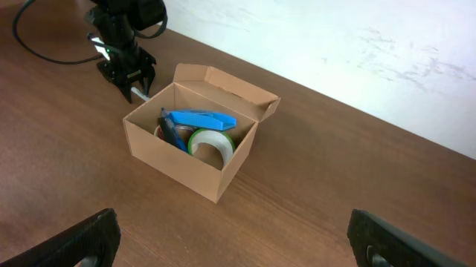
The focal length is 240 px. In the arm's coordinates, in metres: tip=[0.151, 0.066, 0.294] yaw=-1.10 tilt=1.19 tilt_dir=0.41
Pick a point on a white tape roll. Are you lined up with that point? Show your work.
White tape roll: pixel (216, 138)
Spot straight below the gripper: below the image
Error right in the image ≈ 0.000 m
Error up in the image ≈ 0.267 m
Image right, in the arm's axes = (cos(yaw), sin(yaw)) = (cos(-1.10), sin(-1.10)) = (0.454, -0.891)
Image up, in the arm's axes = (-sin(yaw), cos(yaw)) = (0.891, 0.454)
Move = error right · image right + error up · image up = 0.000 · (0.454, -0.891) + 0.267 · (0.891, 0.454) = (0.238, 0.121) m
New position = tip + move = (0.151, 0.066) + (0.238, 0.121) = (0.389, 0.187) m
Length of the move = √(0.238² + 0.121²) = 0.267 m
Lined up (within 0.02 m)? 0.267 ≥ 0.02, so no
